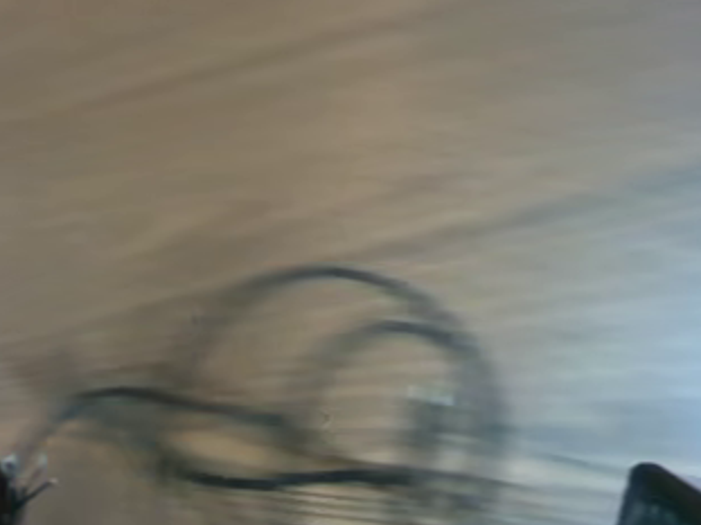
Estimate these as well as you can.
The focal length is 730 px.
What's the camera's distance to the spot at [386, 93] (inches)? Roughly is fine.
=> 14 in.
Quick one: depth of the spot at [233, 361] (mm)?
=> 374 mm.
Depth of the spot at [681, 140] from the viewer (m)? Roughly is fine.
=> 0.29 m.
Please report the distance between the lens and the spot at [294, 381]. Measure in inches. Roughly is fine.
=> 14 in.
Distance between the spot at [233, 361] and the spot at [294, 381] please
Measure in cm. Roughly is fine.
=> 4 cm.
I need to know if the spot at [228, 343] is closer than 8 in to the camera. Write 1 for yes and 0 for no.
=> 0
